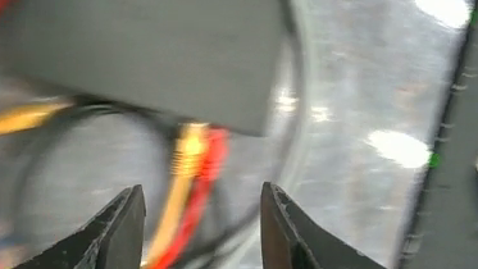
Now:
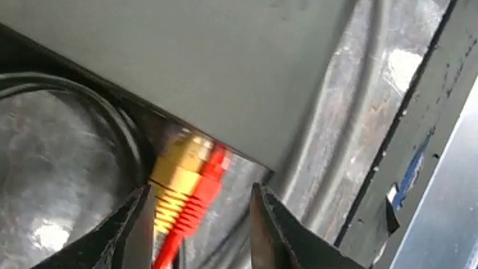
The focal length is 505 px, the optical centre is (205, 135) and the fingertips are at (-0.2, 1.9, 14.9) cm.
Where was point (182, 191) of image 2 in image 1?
[193, 152]
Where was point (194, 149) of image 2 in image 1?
[196, 130]
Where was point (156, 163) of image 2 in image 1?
[175, 141]
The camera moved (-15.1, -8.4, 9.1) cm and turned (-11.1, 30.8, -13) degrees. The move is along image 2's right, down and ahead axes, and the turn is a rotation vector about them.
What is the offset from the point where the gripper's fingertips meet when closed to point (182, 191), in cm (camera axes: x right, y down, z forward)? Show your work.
Same point in image 1: (193, 152)
Lens distortion: small
With the camera's turn undone = (193, 152) rotated by (11.1, -30.8, 13) degrees = (-105, 6)
Parallax in x = -105 - 182 = -287 px
Pixels from centre = -105 - 205 = -310 px
Depth = (focal length * move right - pixels from centre * move ahead) / parallax = (505 * (-15.1) - (-310) * 9.1) / (-287) = (-7625.5 - (-2821)) / (-287) = -4804.5 / (-287) = 16.7 cm
Right of the camera = (x - centre x) * depth / focal length = (182 - 205) * 16.7 / 505 = -0.8 cm
Down from the camera = (y - centre y) * depth / focal length = (191 - 135) * 16.7 / 505 = 1.9 cm
From the fingertips = (right, down, depth) - fingertips = (-0.8, 1.9, 16.7) - (-0.2, 1.9, 14.9) = (-0.6, 0.0, 1.8) cm
Between the fingers? maybe
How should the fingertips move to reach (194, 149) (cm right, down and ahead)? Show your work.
Same point in image 1: (196, 130)
Lens distortion: small
With the camera's turn undone = (196, 130) rotated by (11.1, -30.8, 13) degrees = (-96, -19)
Parallax in x = -96 - 194 = -290 px
Pixels from centre = -96 - 205 = -301 px
Depth = (focal length * move right - pixels from centre * move ahead) / parallax = (505 * (-15.1) - (-301) * 9.1) / (-290) = (-7625.5 - (-2739.1)) / (-290) = -4886.4 / (-290) = 16.8 cm
Right of the camera = (x - centre x) * depth / focal length = (194 - 205) * 16.8 / 505 = -0.4 cm
Down from the camera = (y - centre y) * depth / focal length = (149 - 135) * 16.8 / 505 = 0.5 cm
From the fingertips = (right, down, depth) - fingertips = (-0.4, 0.5, 16.8) - (-0.2, 1.9, 14.9) = (-0.2, -1.4, 1.9) cm
Between the fingers? no
